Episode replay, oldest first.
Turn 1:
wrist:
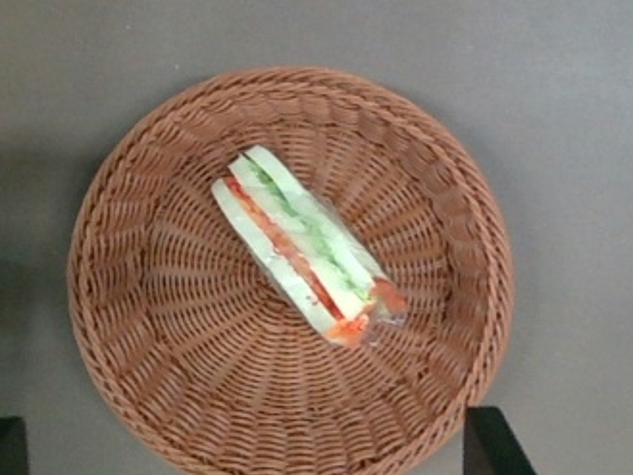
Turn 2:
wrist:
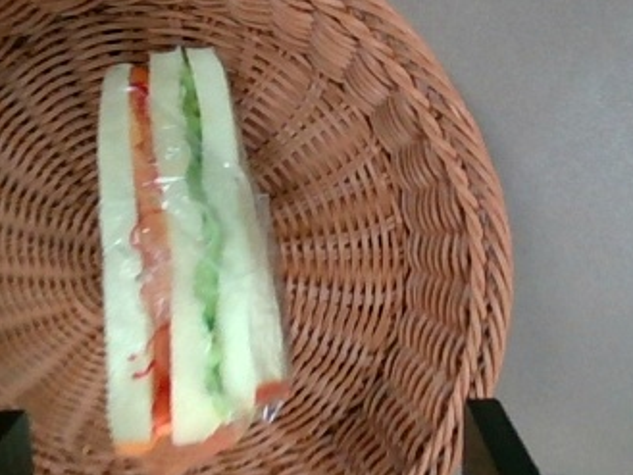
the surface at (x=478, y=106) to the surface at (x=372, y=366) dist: 0.125 m
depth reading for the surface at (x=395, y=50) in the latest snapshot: 0.263 m
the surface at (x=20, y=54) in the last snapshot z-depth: 0.318 m
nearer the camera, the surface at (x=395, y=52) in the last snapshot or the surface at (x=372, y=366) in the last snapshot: the surface at (x=395, y=52) in the last snapshot
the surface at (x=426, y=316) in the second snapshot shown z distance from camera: 0.318 m
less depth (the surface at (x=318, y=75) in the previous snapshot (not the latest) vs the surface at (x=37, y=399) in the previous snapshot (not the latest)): the surface at (x=318, y=75) in the previous snapshot (not the latest)
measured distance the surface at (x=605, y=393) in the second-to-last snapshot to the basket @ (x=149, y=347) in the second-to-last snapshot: 0.336 m
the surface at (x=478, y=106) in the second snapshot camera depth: 0.319 m
